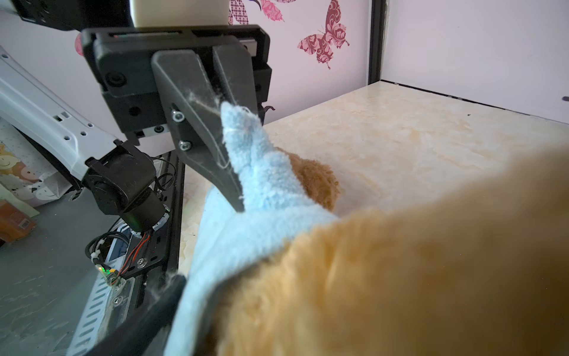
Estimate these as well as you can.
Say the depth of the surface at (506, 11). Reply in plain English.
Answer:
The surface at (506, 11) lies at roughly 16.2 inches from the camera.
how far apart the surface at (124, 155) and the surface at (426, 149)
Reply in plain English.
Answer:
Going straight from the surface at (124, 155) to the surface at (426, 149) covers 21.2 inches.
Is the surface at (426, 149) further away from the camera than the surface at (511, 170)?
Answer:
yes
Find how much deeper the surface at (488, 52) is than the surface at (124, 155) in this image. Reply in plain English.
Answer:
Along the depth axis, the surface at (488, 52) lies beyond the surface at (124, 155) by 5.4 inches.
Is the surface at (172, 289) less than 6 inches away from where the picture was taken?
Answer:
yes
Measure the straight-line distance from the surface at (488, 52) to the surface at (172, 289). Reply in plain English.
Answer:
Measured in 3D, the distance from the surface at (488, 52) to the surface at (172, 289) is 27.9 inches.
